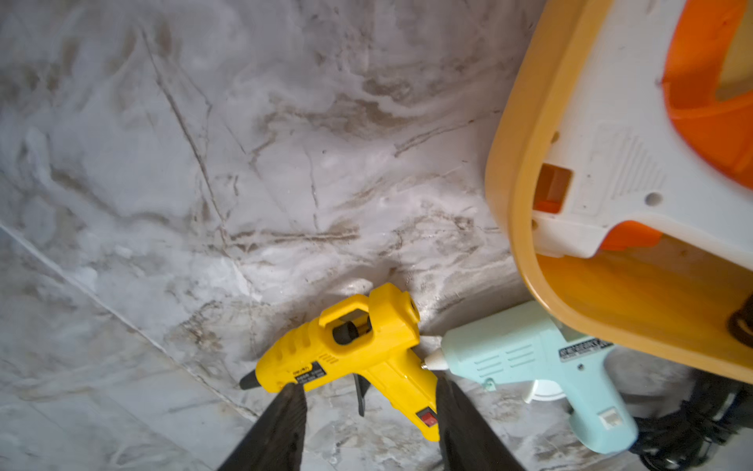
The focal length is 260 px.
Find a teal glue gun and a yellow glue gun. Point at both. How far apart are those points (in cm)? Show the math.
Teal glue gun: at (511, 347), depth ≈ 13.9 cm
Yellow glue gun: at (362, 336), depth ≈ 15.1 cm
Gap across the image ≈ 7.9 cm
Depth gap = 15.1 - 13.9 = 1.2 cm
Straight-line distance = √(gap across the image² + depth gap²) = √(7.9² + 1.2²) = 8.0 cm
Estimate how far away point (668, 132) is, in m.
0.080
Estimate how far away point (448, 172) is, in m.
0.137
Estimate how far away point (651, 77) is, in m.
0.078
